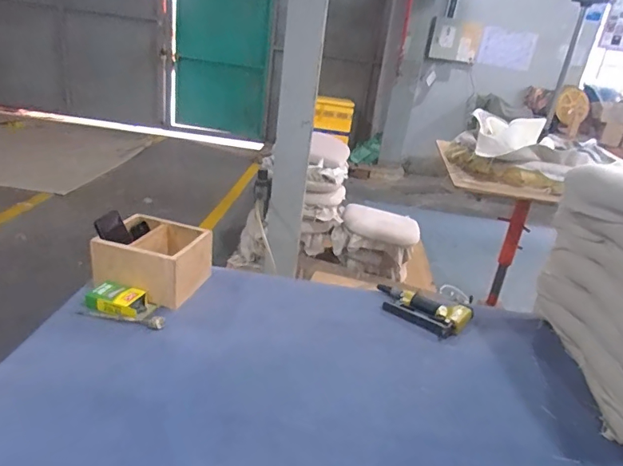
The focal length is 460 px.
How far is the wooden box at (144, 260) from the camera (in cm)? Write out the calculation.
Edge pixels: (89, 243), (211, 272)
Physical span ~ 31.1 cm
Span in the image = sqrt((211 - 89)**2 + (272 - 243)**2) = 125 px
Depth = focal length * physical span / span in the image = 460 * 31.1 / 125 = 114.4 cm
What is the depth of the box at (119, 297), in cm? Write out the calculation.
Edge pixels: (84, 295), (147, 308)
Physical span ~ 14.4 cm
Span in the image = sqrt((147 - 84)**2 + (308 - 295)**2) = 64 px
Depth = focal length * physical span / span in the image = 460 * 14.4 / 64 = 103.5 cm
